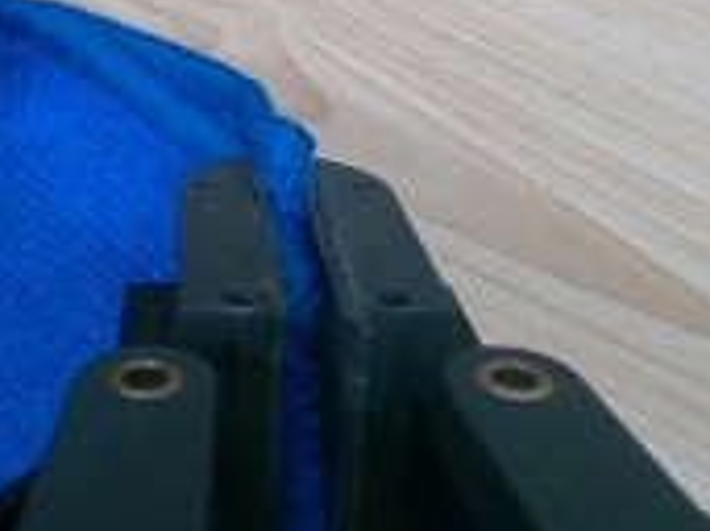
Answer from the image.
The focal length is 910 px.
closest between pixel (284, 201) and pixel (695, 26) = pixel (284, 201)
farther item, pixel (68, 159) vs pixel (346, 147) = pixel (346, 147)
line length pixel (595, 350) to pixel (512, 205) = 26 mm
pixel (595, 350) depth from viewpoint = 140 mm
